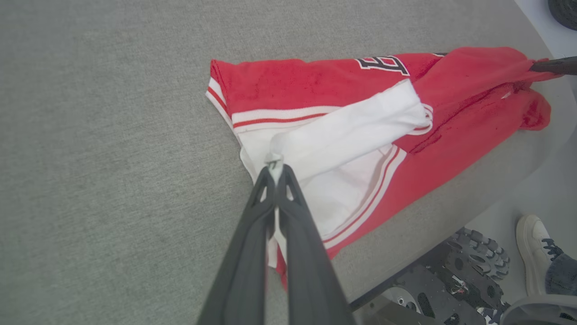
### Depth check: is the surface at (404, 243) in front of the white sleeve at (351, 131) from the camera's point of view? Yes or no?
no

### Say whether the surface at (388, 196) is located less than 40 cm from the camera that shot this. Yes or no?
yes

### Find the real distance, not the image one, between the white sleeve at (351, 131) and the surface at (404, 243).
149 mm

